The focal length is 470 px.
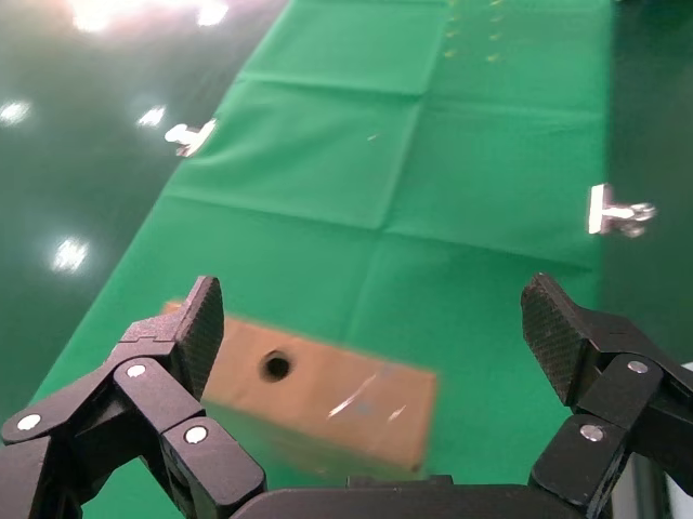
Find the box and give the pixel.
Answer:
(326, 395)

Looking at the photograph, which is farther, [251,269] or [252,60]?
[252,60]

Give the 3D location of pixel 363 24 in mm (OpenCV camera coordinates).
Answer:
(31, -444, 889)

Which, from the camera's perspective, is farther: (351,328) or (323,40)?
(323,40)

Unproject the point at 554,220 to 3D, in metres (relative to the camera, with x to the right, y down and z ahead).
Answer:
(0.273, -0.052, 0.620)

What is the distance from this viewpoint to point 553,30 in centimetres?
85.1

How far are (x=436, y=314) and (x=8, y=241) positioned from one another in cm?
57.9

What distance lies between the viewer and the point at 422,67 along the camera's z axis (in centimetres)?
81.1

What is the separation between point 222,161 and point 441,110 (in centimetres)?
34.8

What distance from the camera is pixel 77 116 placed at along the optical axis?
768 millimetres

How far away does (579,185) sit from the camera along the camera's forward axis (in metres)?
0.65

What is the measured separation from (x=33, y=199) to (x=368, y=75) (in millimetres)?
557

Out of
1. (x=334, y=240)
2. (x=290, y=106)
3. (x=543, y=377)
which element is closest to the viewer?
(x=543, y=377)

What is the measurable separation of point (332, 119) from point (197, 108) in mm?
225

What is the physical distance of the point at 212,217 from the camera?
0.64 meters

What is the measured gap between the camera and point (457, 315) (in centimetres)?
55.2

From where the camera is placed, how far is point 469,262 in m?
0.59

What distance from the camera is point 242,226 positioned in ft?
2.08
